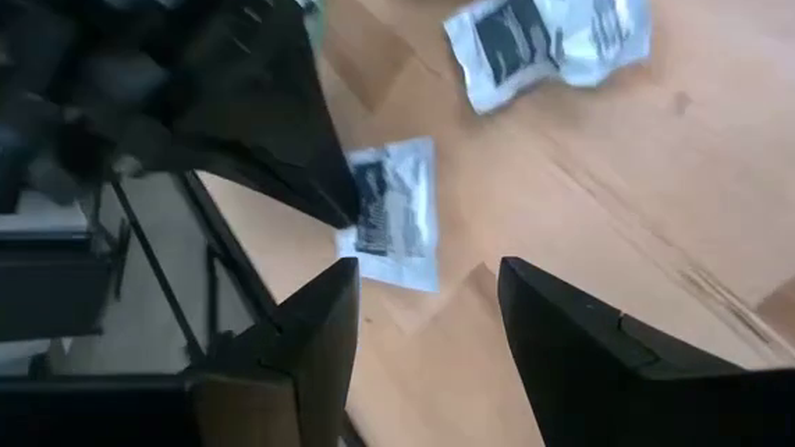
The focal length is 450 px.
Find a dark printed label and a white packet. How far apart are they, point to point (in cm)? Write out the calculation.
Dark printed label: pixel (513, 34), depth ~ 13.8 cm
White packet: pixel (391, 238), depth ~ 17.0 cm
Offset across the image ~ 7.6 cm
Depth offset = 17.0 - 13.8 = 3.2 cm
Distance = sqrt(offset across the image**2 + depth offset**2) = sqrt(7.6**2 + 3.2**2) = 8.2 cm
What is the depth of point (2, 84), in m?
0.092
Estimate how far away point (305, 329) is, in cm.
6.9
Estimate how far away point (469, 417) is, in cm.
15.2
